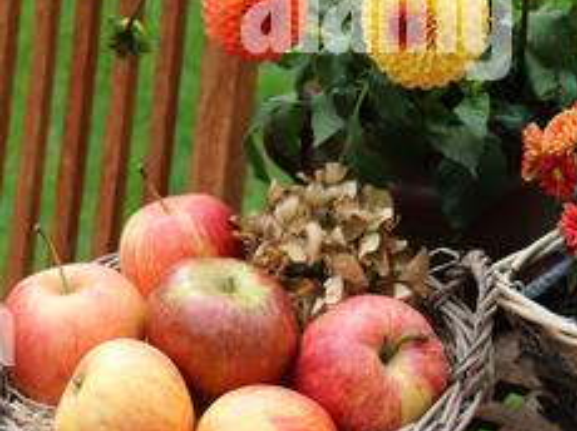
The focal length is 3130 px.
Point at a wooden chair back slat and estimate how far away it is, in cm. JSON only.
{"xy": [129, 68], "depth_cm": 218.8}
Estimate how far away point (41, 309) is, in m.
1.715
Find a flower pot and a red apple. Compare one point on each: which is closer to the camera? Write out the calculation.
Flower pot: pixel (485, 229), depth ≈ 192.3 cm
Red apple: pixel (372, 364), depth ≈ 168.8 cm
Compare the depths: 168.8 < 192.3
Closer to the camera: red apple
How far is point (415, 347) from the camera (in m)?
1.714
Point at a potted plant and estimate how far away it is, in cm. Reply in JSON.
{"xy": [410, 6], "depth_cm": 177.0}
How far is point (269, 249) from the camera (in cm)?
176.6
